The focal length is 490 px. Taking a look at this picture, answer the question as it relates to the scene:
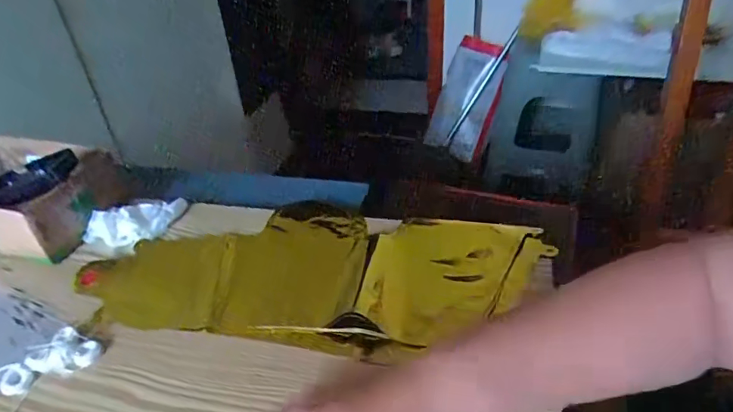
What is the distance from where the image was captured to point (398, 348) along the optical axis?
0.399m

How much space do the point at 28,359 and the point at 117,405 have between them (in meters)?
0.098

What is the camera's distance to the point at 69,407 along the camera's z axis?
0.379 metres

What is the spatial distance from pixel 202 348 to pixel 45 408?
0.122 meters

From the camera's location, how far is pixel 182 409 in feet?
1.216

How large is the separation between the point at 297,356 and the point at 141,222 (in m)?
0.267

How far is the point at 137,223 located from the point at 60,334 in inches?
5.97

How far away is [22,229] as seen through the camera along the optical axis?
49.8 cm

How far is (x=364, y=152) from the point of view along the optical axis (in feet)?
1.638

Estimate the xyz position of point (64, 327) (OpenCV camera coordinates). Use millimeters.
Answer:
(-266, 107, 432)

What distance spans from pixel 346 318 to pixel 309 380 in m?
0.064

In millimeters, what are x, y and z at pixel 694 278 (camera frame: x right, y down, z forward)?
(188, 42, 283)

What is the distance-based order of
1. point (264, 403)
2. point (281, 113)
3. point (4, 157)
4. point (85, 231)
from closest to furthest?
point (264, 403), point (281, 113), point (85, 231), point (4, 157)

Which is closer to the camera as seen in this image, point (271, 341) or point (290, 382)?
point (290, 382)

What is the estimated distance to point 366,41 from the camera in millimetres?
346

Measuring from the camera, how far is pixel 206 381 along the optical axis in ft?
1.272

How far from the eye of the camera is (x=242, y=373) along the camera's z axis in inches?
15.35

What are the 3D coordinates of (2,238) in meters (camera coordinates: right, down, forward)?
(-0.384, 0.034, 0.519)

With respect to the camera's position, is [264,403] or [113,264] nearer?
[264,403]

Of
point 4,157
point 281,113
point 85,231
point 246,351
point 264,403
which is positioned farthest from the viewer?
point 4,157

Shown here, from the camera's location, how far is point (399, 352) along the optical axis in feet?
1.304

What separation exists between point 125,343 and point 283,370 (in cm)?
14.8

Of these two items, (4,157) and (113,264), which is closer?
(113,264)
